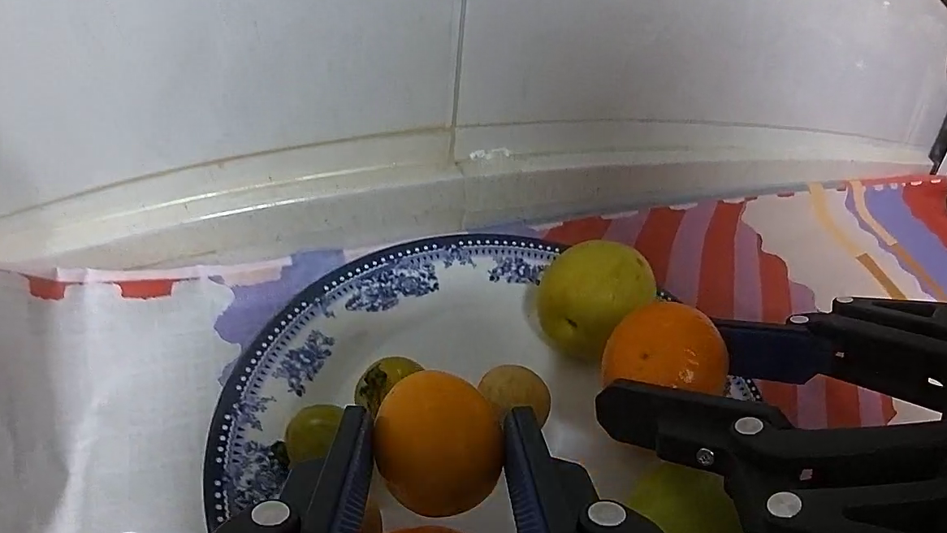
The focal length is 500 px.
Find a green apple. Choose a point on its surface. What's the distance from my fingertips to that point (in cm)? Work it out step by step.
Where the fingertips would meet: at (437, 423), depth: about 13.1 cm
Green apple: at (594, 282), depth: about 17.8 cm
Forward = object depth - fingertip depth = 17.8 - 13.1 = 4.7 cm
Right of the fingertips: about 5.8 cm
Down from the fingertips: about -3.9 cm
Straight-line distance = sqrt(forward^2 + right^2 + down^2) = sqrt(4.7^2 + 5.8^2 + (-3.9)^2) = 8.4 cm
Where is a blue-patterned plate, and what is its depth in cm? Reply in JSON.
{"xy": [450, 304], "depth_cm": 22.0}
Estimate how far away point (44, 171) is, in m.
0.166
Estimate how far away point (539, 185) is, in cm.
24.7
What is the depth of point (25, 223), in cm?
17.5
